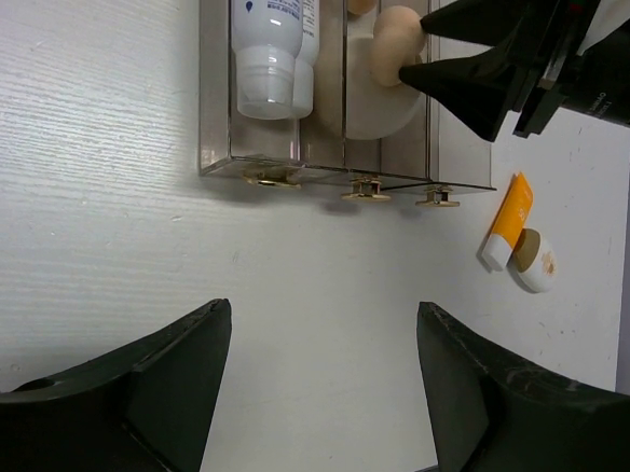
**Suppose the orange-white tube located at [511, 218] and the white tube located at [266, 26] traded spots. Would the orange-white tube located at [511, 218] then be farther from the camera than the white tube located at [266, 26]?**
no

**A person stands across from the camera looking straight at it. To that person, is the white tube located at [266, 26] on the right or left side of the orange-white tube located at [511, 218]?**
right

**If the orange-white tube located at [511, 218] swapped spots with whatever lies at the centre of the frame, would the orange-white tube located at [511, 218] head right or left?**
left

